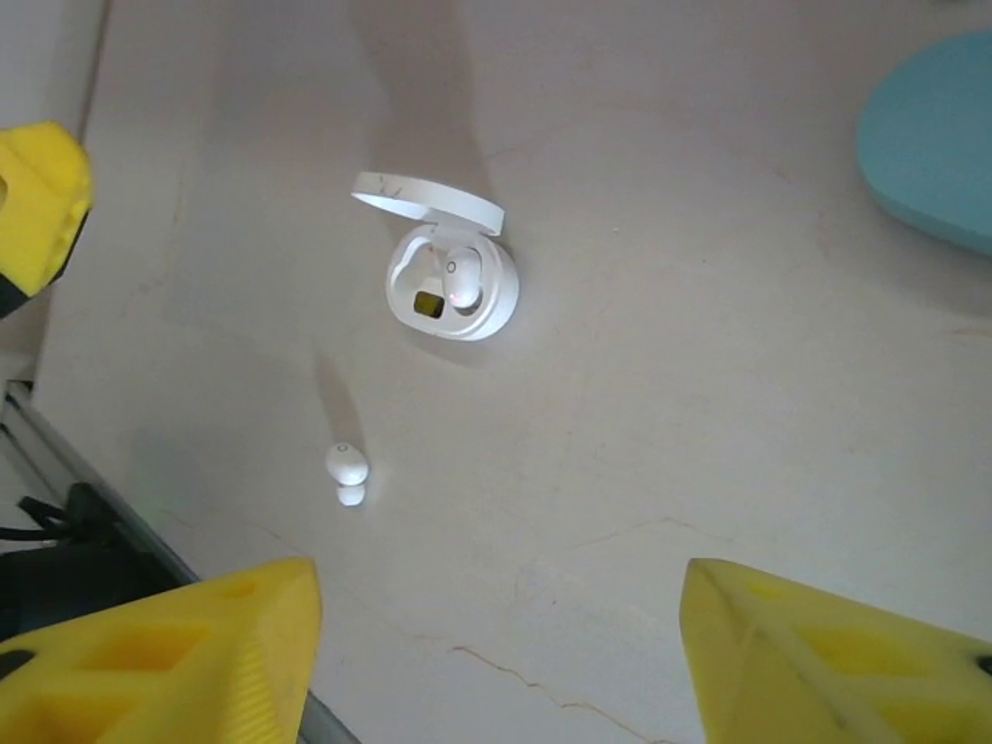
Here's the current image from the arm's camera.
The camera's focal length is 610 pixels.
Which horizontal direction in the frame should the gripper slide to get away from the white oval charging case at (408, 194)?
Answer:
right
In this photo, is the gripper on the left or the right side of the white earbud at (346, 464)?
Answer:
right
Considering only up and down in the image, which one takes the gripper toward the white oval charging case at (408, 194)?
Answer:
up
